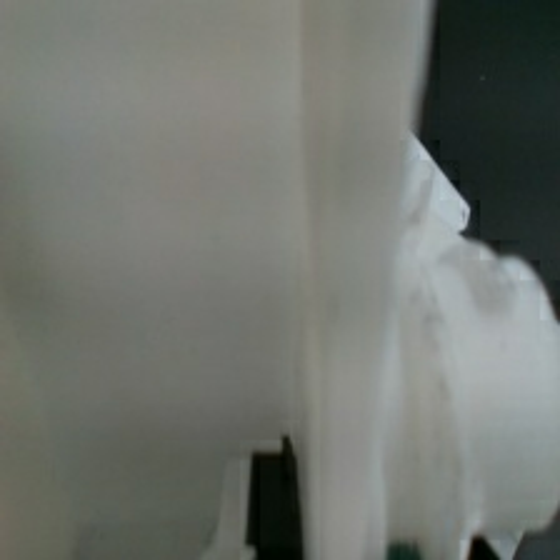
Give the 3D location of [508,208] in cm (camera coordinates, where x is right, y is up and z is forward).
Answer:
(10.6, 1.8, 18.7)

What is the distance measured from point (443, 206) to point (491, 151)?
4.8 centimetres

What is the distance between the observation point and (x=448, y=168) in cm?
20.2

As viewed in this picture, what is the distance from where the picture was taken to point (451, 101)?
23.6cm

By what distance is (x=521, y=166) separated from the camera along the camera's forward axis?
204 mm

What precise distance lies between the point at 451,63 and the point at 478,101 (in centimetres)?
3.2

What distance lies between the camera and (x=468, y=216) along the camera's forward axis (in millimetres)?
184

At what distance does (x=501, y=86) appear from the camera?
9.71 inches

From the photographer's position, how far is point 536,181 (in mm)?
198

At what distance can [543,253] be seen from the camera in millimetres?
172

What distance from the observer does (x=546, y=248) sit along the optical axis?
0.174m

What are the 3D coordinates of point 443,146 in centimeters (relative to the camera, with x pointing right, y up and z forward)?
(8.5, 3.9, 21.2)

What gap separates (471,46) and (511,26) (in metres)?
0.043

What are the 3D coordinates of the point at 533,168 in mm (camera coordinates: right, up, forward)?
(128, 31, 203)

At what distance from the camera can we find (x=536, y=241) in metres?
0.176
